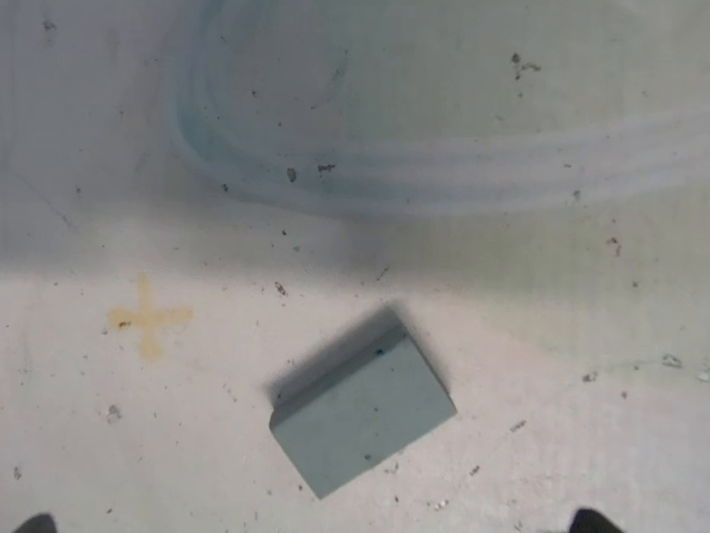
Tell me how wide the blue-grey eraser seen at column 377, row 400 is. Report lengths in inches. 1.0 inches
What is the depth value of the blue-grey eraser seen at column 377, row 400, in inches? 5.2 inches
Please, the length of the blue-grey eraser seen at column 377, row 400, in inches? 1.7 inches
